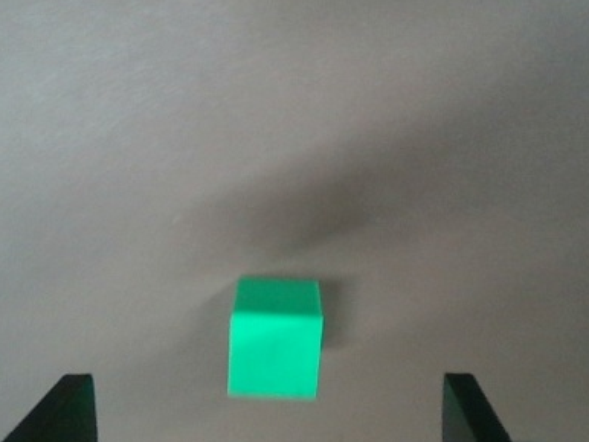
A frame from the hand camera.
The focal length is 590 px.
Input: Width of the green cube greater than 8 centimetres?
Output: No
